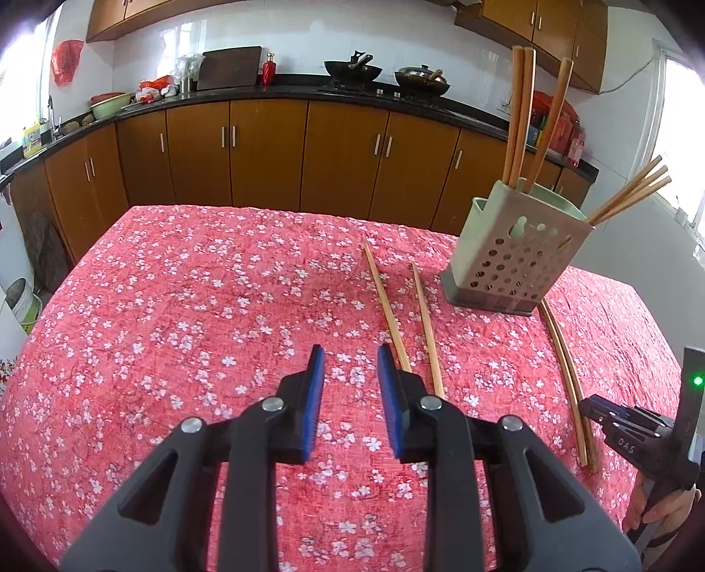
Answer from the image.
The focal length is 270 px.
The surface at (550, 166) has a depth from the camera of 124 centimetres.
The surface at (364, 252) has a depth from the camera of 33 centimetres.
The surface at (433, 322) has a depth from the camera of 26 centimetres.
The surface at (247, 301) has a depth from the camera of 25 centimetres.
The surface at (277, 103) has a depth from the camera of 102 centimetres.
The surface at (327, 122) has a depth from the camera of 111 centimetres.
